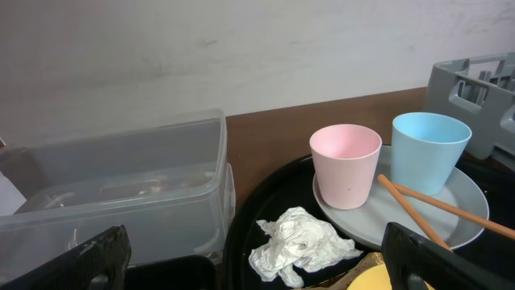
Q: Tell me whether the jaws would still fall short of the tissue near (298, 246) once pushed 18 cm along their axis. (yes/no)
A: no
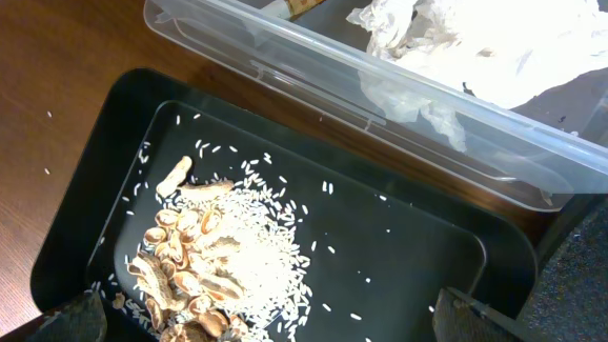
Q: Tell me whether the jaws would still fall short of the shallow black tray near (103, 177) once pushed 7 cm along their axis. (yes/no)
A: yes
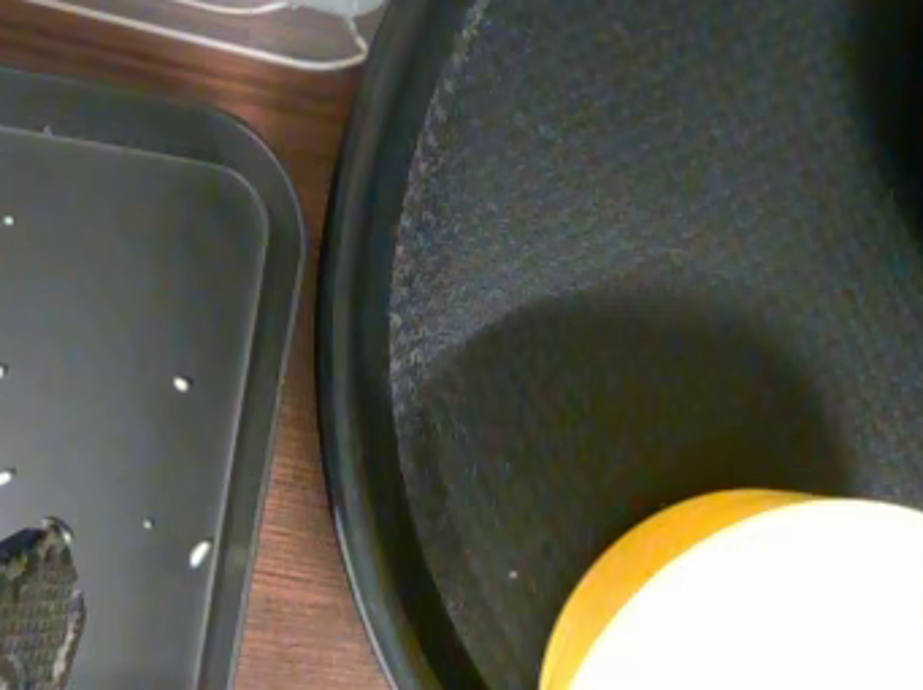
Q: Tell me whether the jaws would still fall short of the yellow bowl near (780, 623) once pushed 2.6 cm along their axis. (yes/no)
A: yes
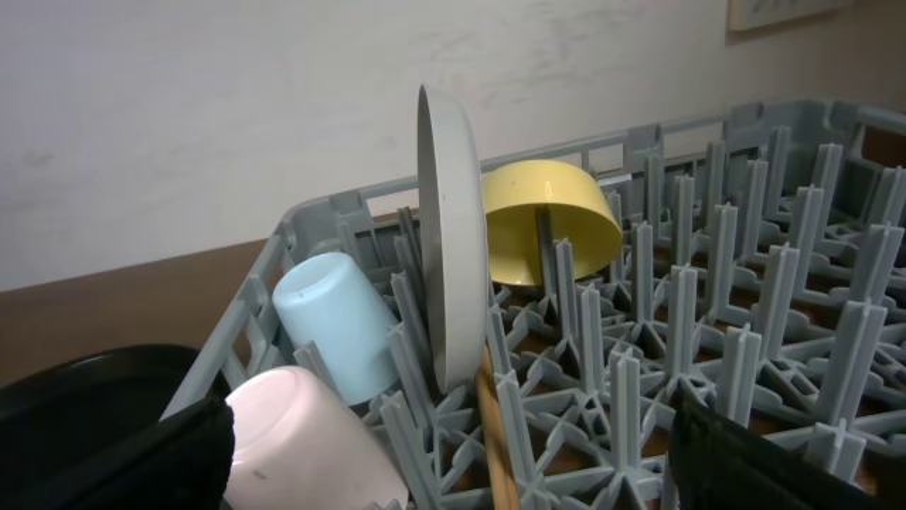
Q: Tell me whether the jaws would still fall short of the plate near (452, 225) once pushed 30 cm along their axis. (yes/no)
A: no
